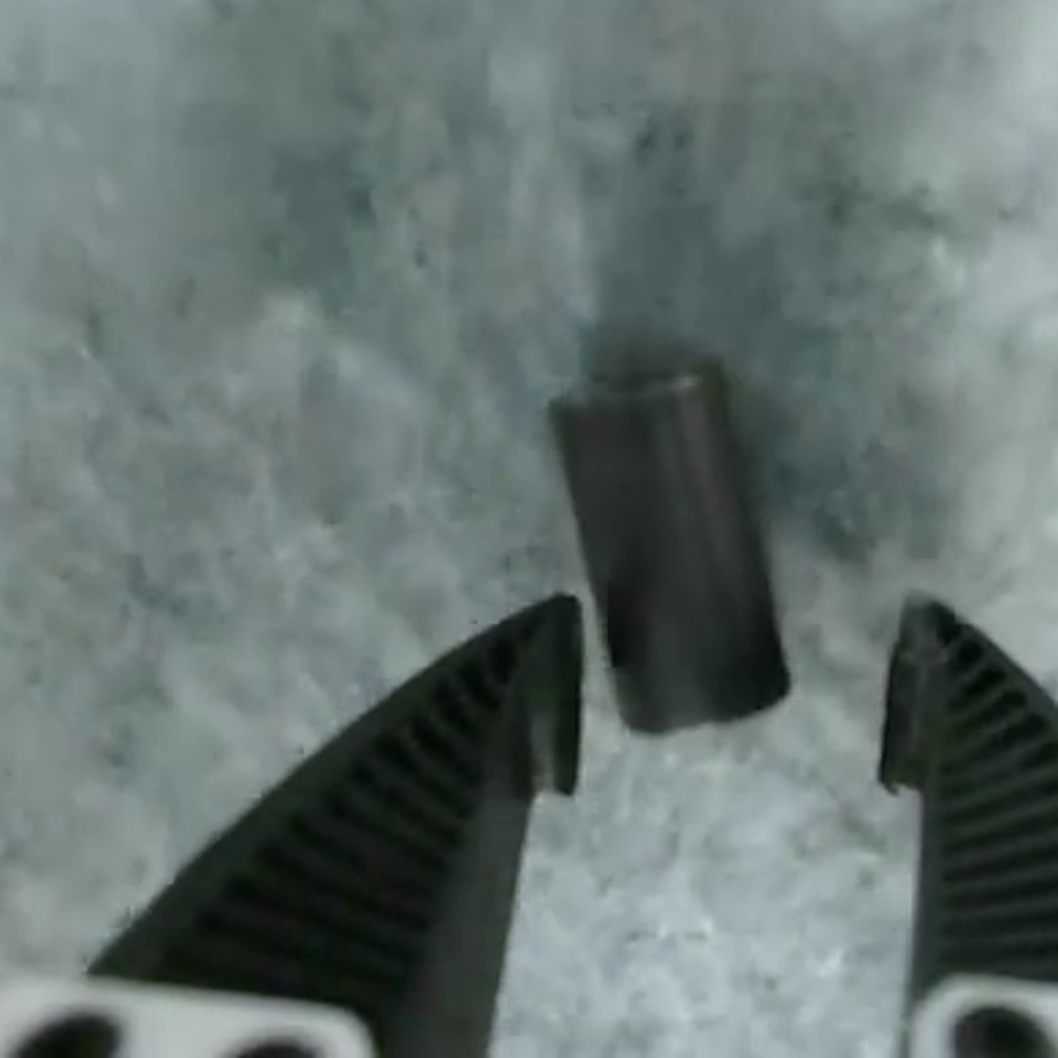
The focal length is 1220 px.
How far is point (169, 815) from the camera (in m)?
0.13
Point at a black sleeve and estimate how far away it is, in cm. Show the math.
Position in the image: (657, 519)
Edge pixels: (586, 564), (761, 522)
Size in the image = √((761 − 586)² + (564 − 522)²) = 180 px
Actual size ≈ 1.9 cm
Depth = focal length × actual size / size in the image = 1220 × 1.9 / 180 = 12.9 cm
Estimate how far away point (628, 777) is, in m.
0.14
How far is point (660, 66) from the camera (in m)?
0.14
